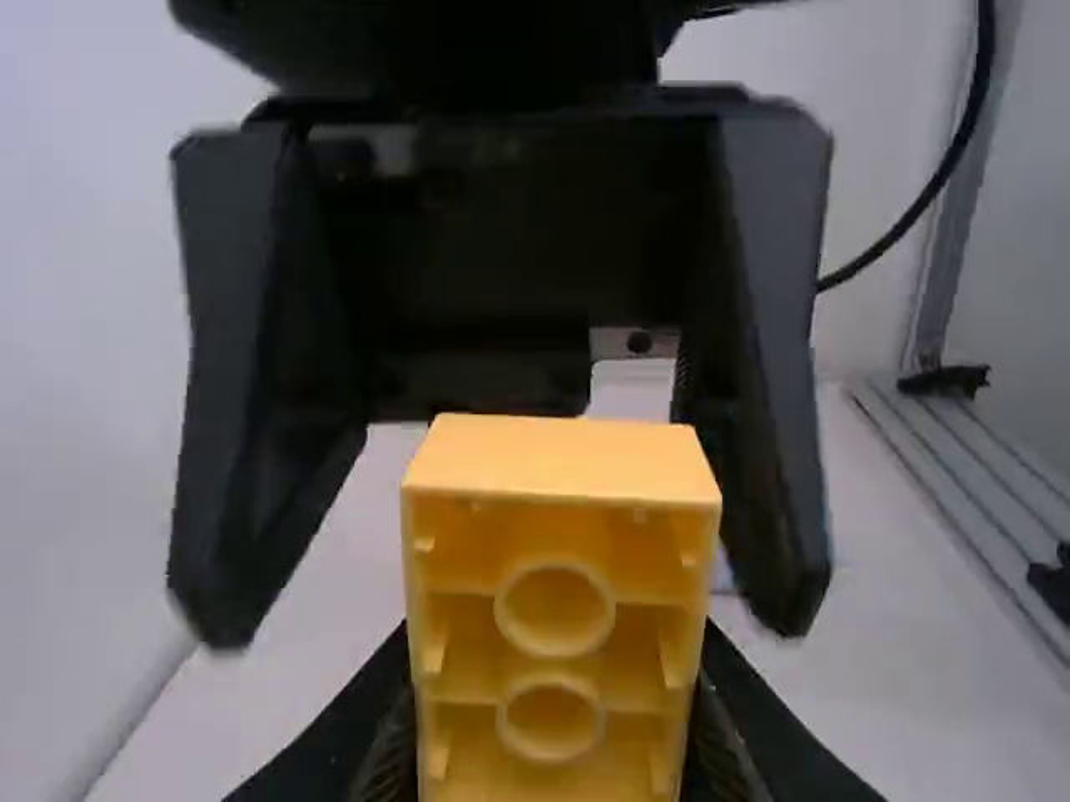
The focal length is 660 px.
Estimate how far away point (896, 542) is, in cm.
62.6
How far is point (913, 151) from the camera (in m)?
0.773
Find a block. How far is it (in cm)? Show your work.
Position in the image: (559, 535)
Opposite edges: (408, 608), (706, 608)
Apparent size = 706 − 408 = 298 px
Real size ≈ 3.2 cm
Distance from the camera = focal length × real size / apparent size = 660 × 3.2 / 298 = 7.1 cm
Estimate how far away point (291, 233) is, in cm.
10.6
